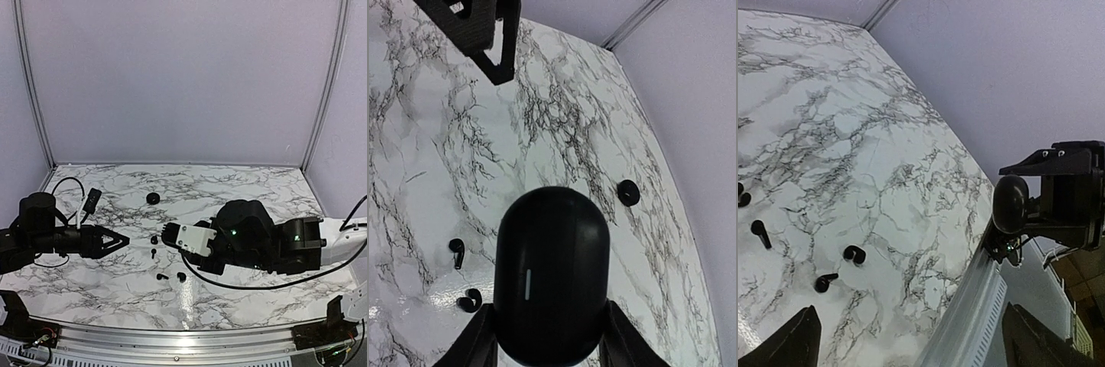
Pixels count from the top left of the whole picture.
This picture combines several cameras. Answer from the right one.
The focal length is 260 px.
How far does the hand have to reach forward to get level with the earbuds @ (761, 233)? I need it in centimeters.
about 13.3 cm
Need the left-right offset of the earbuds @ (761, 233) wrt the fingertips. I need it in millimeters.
155 mm left
